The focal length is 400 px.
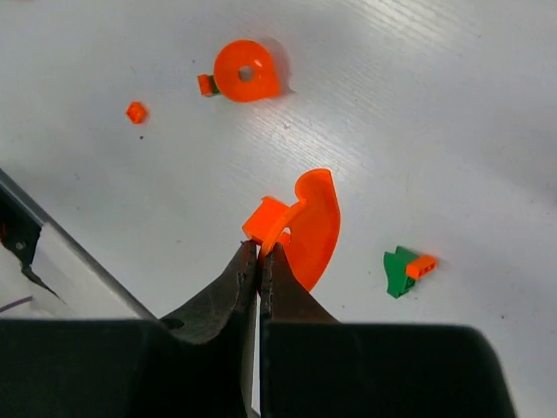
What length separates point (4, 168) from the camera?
0.540 m

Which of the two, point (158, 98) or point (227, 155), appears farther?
point (158, 98)

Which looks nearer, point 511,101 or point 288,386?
point 288,386

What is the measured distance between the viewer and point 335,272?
332 millimetres

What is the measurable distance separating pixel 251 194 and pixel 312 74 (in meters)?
0.116

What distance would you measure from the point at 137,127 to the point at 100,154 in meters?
0.069

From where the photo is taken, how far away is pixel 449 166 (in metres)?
0.271

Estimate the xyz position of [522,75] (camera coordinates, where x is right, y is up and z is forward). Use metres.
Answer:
(0.149, 0.082, 0.238)

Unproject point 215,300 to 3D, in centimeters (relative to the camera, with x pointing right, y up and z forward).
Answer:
(-1.4, -2.1, 9.0)

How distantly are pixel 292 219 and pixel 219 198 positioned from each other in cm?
24.7

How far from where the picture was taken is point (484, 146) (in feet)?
0.845

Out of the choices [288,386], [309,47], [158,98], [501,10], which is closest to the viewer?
[288,386]

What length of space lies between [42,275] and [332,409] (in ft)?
2.044

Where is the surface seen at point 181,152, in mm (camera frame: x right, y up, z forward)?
(-94, 54, 381)

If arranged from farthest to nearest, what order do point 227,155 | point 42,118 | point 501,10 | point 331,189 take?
1. point 42,118
2. point 227,155
3. point 501,10
4. point 331,189

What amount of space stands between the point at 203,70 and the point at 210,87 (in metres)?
0.039

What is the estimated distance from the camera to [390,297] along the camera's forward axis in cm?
31.4

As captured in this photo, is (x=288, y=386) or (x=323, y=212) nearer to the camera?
(x=288, y=386)

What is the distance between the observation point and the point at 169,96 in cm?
37.2

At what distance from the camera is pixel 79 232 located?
489 millimetres

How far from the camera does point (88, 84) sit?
41.9 cm

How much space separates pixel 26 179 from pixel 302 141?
0.409 m

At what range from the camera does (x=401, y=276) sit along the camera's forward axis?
28.6 cm
